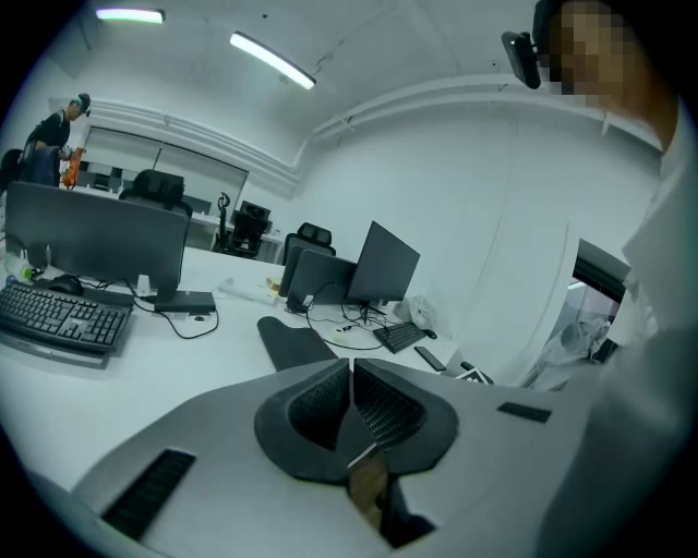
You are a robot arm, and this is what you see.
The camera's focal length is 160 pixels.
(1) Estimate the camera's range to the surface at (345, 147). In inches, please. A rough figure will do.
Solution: 92 inches
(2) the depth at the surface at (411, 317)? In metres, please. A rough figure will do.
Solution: 1.02 metres
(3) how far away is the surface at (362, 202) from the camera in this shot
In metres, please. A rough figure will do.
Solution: 1.89 metres
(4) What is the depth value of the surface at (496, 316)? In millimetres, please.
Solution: 890 millimetres
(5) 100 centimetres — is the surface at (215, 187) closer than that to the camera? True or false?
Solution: false
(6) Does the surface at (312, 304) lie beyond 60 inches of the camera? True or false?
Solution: false
